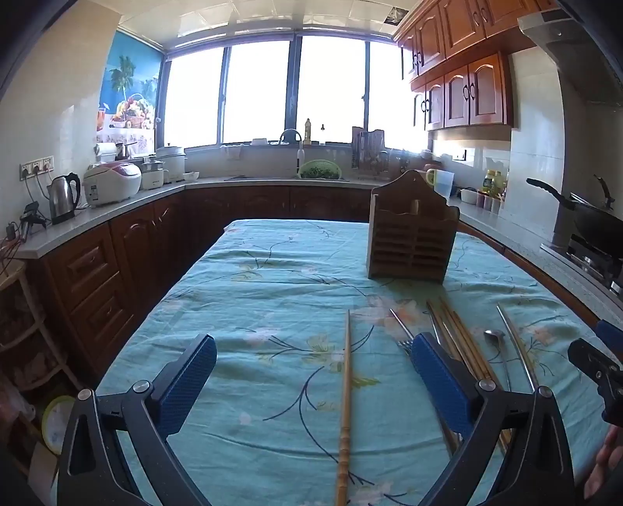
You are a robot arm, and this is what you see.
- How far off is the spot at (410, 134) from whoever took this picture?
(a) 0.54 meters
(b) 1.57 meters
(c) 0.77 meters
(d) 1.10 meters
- b
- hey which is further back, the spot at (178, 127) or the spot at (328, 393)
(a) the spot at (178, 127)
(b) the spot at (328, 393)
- a
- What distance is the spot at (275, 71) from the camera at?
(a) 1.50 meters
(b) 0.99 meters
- a
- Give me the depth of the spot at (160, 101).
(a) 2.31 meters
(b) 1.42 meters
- b
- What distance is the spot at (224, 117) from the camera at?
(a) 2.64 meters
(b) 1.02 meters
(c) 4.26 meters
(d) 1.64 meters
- d
